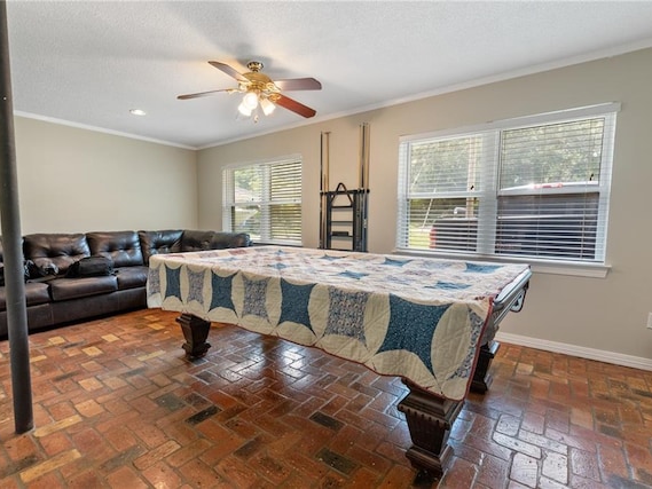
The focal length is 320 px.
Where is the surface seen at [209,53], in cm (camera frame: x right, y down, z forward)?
(-89, -145, 242)

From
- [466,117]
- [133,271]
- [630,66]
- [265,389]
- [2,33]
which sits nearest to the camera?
[2,33]

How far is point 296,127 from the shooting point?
14.5 feet

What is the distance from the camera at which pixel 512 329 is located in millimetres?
3094

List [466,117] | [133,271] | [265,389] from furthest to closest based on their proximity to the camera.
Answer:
[133,271] → [466,117] → [265,389]

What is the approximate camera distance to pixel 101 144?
4497 mm

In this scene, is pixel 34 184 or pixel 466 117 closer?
pixel 466 117

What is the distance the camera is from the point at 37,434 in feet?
5.28

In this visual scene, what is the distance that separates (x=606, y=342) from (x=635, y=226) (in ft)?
3.09

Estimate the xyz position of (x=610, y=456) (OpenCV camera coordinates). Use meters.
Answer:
(1.36, 1.02, 1.63)

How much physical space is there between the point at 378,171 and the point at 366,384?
7.75ft

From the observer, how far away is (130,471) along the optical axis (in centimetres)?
140

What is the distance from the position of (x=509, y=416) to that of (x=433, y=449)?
2.56 feet

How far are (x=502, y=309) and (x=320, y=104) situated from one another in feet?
9.86

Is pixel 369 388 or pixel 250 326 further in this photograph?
pixel 369 388

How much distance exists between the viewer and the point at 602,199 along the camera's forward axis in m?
2.71

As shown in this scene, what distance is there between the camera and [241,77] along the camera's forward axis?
7.82 feet

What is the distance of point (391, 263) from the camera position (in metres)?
2.36

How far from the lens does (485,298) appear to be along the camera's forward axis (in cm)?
127

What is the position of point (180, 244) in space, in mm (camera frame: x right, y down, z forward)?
(-2260, 0, 4917)

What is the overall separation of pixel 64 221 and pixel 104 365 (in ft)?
9.47

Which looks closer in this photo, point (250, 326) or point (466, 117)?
point (250, 326)

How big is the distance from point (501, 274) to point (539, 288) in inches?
54.2
